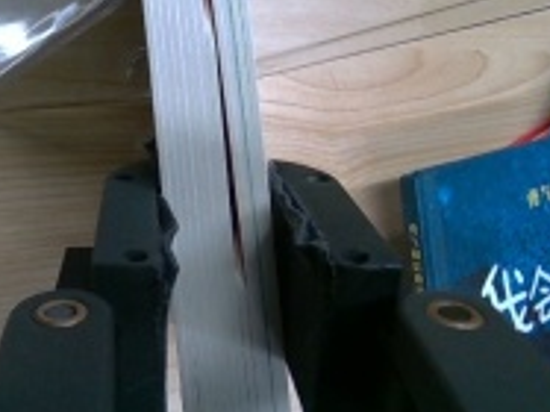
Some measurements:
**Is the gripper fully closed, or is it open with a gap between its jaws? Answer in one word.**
Open

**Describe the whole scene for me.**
Two black gripper jaws with worn inner pads are on either side of something thick with pale page edges, like a book seen edge-on. A blue item with white and gold characters lies to the right on a light wooden surface. Some clear shiny plastic is in the top left corner, and a bit of something red shows at the right edge.

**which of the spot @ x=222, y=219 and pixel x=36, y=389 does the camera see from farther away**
spot @ x=222, y=219

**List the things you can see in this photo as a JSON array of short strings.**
["black gripper jaws", "thick stack of pale page edges", "blue item with white and gold characters", "clear shiny plastic", "red object at the right edge", "light wooden surface"]

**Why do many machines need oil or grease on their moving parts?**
It reduces friction, so the parts move smoothly and wear out more slowly.

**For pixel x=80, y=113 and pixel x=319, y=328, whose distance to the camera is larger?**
pixel x=80, y=113

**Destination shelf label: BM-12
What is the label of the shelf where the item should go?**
Shelf BM-12

